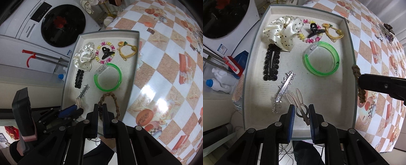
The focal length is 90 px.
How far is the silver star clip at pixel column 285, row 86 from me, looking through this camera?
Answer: 16.0 cm
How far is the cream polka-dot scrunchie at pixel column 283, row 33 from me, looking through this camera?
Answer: 13.1 cm
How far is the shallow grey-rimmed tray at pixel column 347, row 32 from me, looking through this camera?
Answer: 18.4 cm
